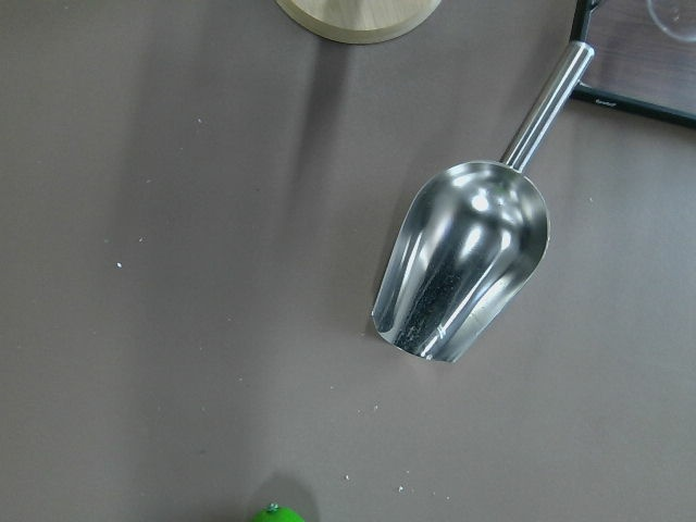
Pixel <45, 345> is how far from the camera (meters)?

0.356 meters.

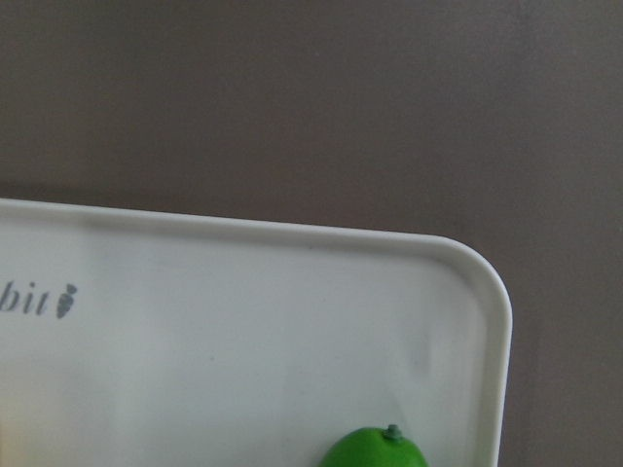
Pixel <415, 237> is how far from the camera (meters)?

0.190 meters.

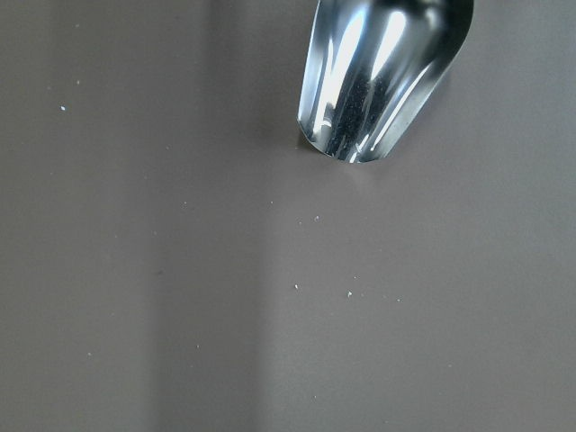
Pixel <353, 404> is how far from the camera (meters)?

0.320 meters.

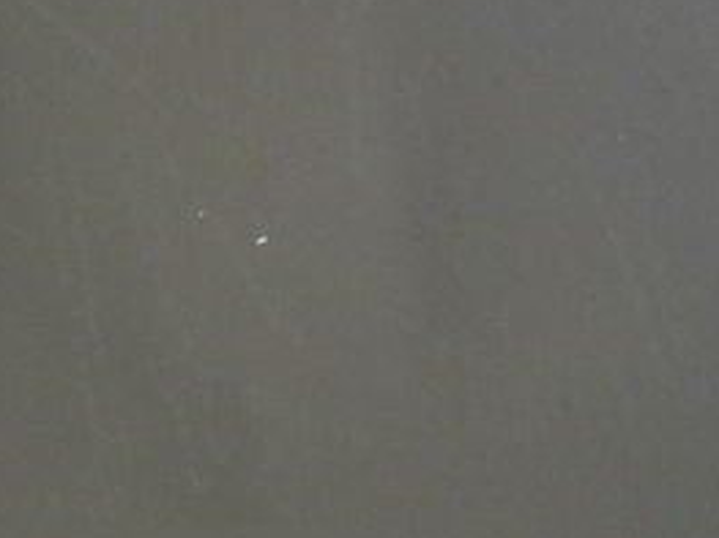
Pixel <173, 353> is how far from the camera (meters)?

0.227 meters.

